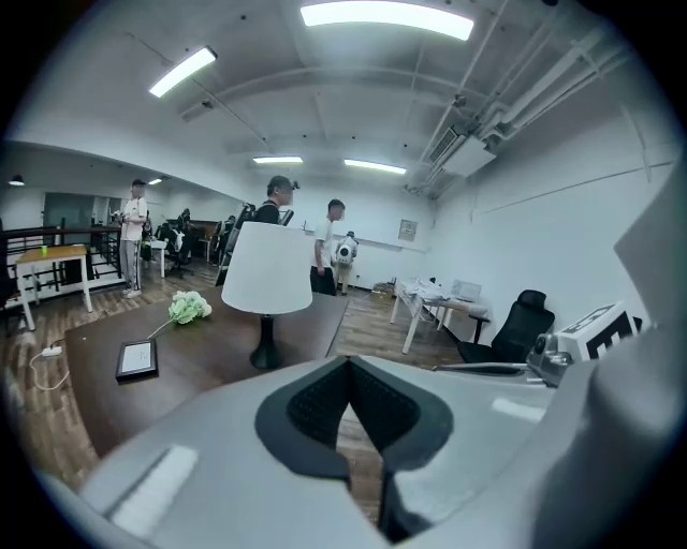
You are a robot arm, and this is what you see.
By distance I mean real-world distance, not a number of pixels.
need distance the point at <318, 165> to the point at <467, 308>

That's roughly 13.7 ft.

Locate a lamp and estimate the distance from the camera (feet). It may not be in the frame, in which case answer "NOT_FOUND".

<268, 270>, 0.9 ft

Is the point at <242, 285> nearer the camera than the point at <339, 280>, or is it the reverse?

The point at <242, 285> is the nearer one.

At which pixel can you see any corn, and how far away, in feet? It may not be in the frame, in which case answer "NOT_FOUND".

NOT_FOUND

